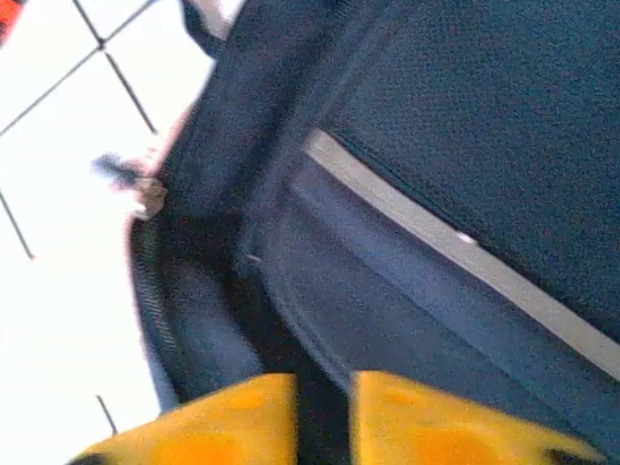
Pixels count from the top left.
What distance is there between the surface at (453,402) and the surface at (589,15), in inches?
~5.2in
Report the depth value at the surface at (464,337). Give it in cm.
~15.9cm
